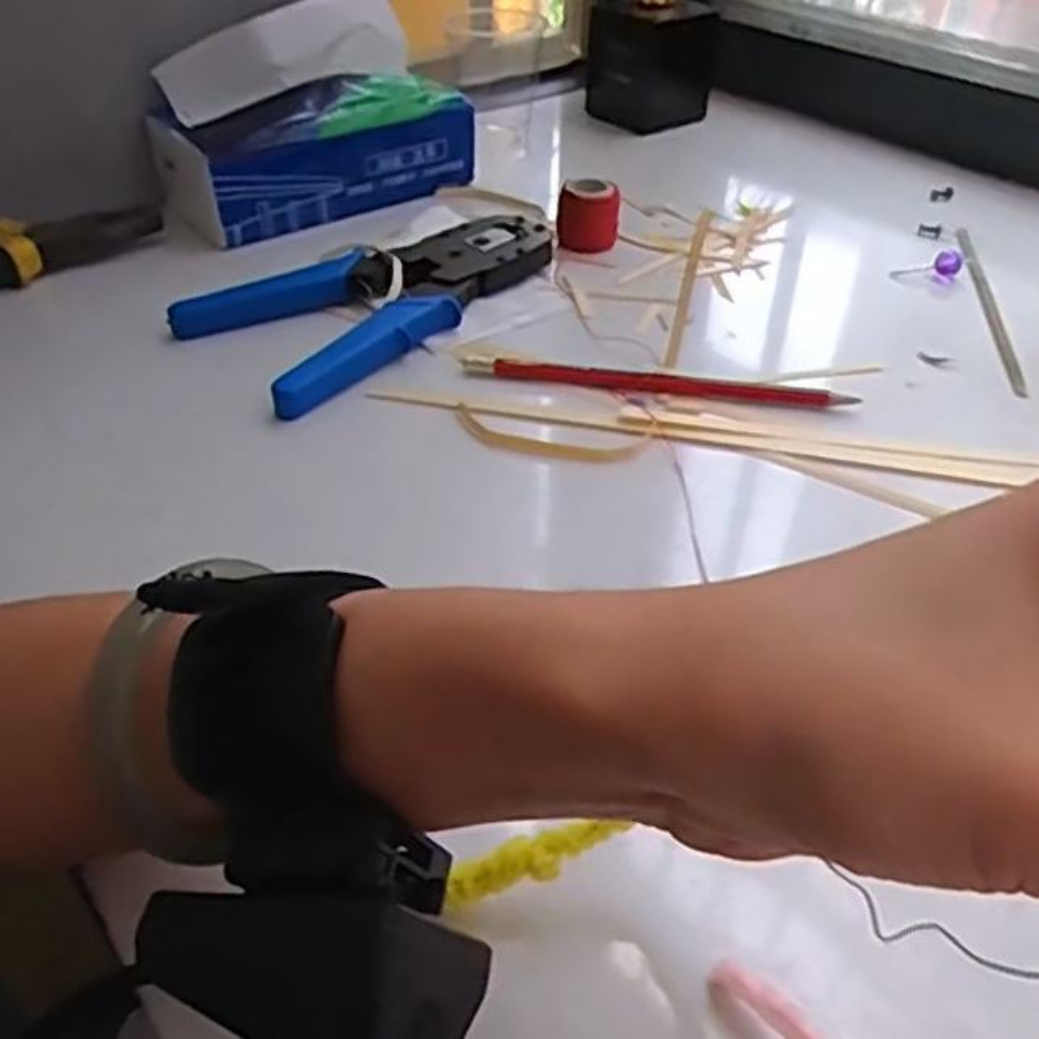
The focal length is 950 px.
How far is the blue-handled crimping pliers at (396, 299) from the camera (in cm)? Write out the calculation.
Edges: (175, 338), (550, 228)
Real span across the line of sight ≈ 19.9 cm
Span in pixels = sqrt((550 - 175)^2 + (338 - 228)^2) = 391 px
Distance from the camera = focal length * real span / span in pixels = 950 * 19.9 / 391 = 48.4 cm
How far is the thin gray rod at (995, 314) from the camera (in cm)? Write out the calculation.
Edges: (959, 227), (1024, 398)
Real span across the line of sight ≈ 9.5 cm
Span in pixels = sqrt((1024 - 959)^2 + (398 - 227)^2) = 183 px
Distance from the camera = focal length * real span / span in pixels = 950 * 9.5 / 183 = 49.3 cm
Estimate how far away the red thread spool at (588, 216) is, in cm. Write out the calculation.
Edges: (588, 178), (588, 254)
Real span across the line of sight ≈ 4.3 cm
Span in pixels = 254 - 178 = 76 px
Distance from the camera = focal length * real span / span in pixels = 950 * 4.3 / 76 = 53.8 cm
